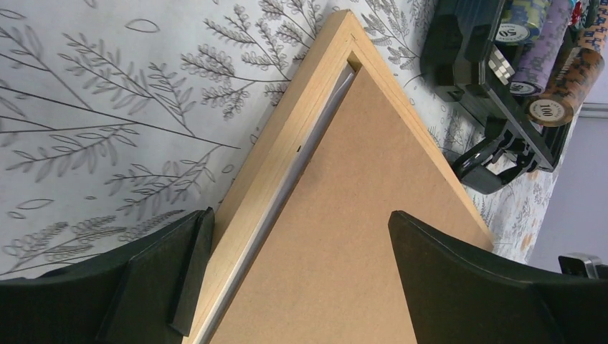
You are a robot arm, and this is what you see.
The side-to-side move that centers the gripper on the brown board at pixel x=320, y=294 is 0.012 m right.
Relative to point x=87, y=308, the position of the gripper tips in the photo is higher.
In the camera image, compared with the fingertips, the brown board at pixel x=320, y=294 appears lower.
